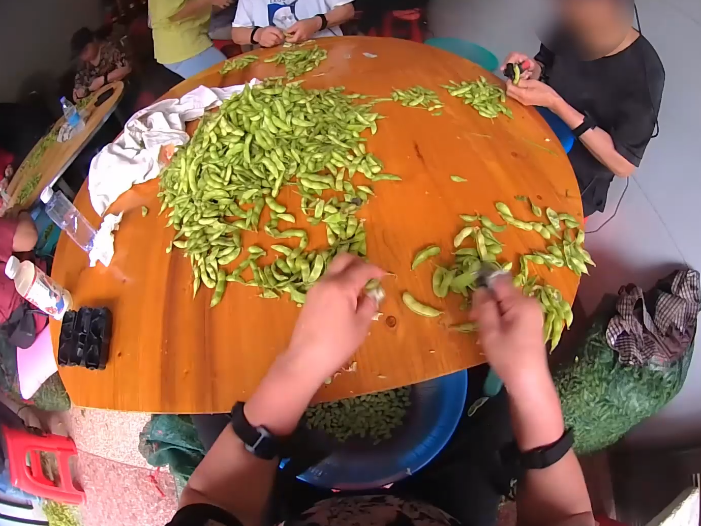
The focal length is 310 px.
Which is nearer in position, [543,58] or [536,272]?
[536,272]

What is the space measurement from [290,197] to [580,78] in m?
0.774

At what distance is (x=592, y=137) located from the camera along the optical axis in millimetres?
528

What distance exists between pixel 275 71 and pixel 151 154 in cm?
45.3

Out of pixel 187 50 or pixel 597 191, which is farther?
pixel 187 50

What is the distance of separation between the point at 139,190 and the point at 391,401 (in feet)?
2.468

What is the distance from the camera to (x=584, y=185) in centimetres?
68.0

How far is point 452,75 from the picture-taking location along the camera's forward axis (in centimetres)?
69.9

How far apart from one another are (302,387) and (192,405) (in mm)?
199

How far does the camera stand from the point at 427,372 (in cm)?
35.2

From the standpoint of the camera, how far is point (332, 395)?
35.1 centimetres

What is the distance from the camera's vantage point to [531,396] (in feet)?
0.786

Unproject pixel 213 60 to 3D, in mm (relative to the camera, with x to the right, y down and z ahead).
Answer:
(-714, -980, 1203)

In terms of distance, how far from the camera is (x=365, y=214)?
0.476m

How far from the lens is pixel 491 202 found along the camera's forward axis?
0.463 m

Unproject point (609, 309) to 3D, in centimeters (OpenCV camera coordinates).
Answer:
(71.5, 14.2, 64.4)

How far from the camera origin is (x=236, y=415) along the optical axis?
285mm

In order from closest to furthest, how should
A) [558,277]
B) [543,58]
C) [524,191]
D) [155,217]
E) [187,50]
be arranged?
[558,277], [524,191], [155,217], [543,58], [187,50]

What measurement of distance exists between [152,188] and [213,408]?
0.517m

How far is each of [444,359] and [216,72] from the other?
1.097 m

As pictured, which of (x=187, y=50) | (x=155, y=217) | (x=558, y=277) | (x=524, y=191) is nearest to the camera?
(x=558, y=277)

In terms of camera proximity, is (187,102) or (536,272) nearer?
(536,272)

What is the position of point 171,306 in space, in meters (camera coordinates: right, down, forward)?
(-0.284, 0.070, 0.433)
